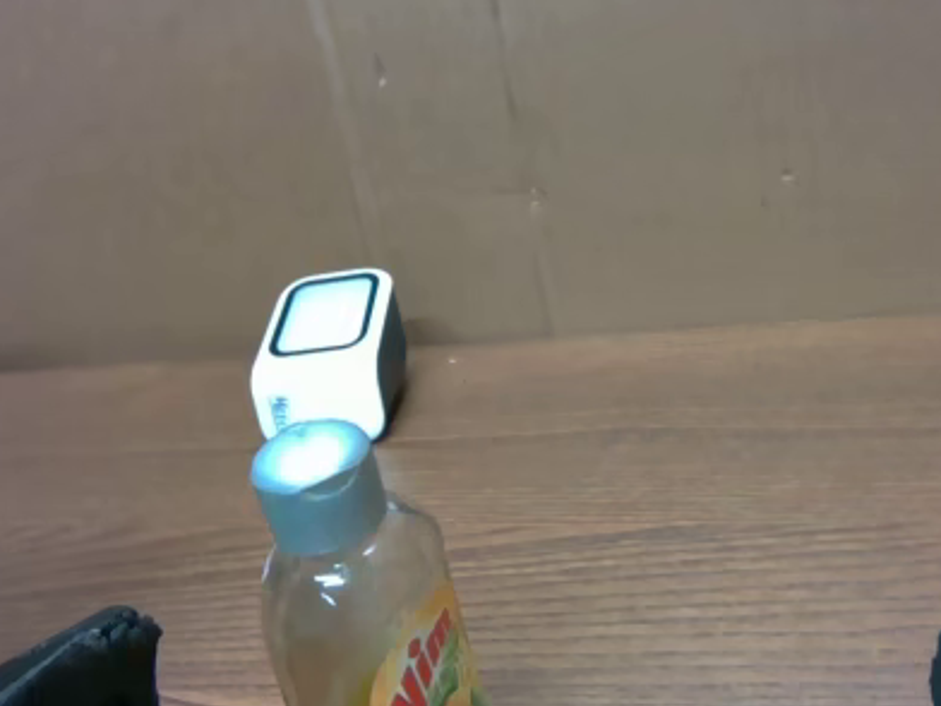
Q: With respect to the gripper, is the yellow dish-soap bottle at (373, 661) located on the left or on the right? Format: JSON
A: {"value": "left"}
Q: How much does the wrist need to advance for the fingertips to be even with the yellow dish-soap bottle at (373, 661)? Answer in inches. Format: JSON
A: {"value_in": 3.5}
